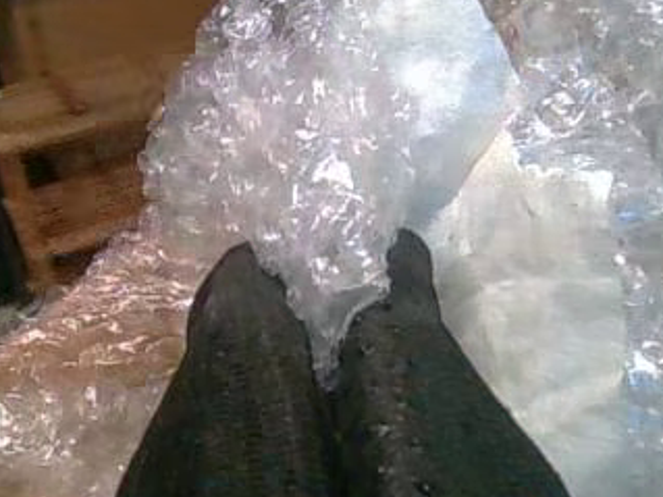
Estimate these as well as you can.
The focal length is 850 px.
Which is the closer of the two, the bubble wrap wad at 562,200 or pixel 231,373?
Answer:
pixel 231,373
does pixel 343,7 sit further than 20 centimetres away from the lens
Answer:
nope
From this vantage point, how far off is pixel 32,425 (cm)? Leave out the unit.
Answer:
11.1
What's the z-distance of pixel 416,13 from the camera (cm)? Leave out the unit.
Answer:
11.5
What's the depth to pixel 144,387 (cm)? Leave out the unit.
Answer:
11.1
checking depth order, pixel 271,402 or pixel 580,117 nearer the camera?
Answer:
pixel 271,402
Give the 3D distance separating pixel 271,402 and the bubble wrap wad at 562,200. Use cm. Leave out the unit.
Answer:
5.6
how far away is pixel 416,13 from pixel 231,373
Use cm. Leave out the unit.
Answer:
6.5
